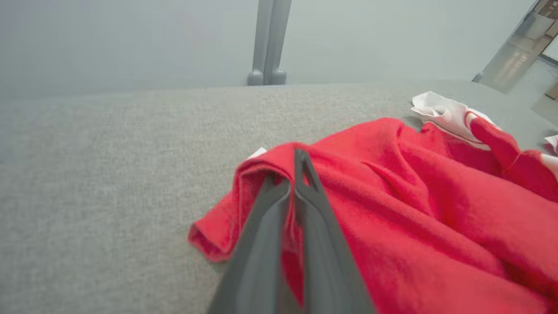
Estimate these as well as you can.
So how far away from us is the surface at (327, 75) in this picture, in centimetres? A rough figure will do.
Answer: approximately 70 cm
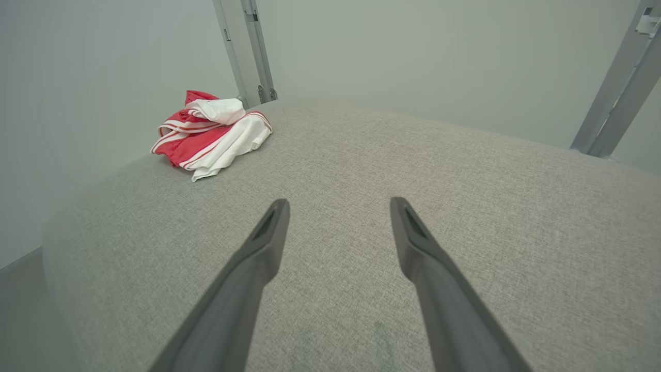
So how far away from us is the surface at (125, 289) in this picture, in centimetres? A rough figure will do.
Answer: approximately 22 cm
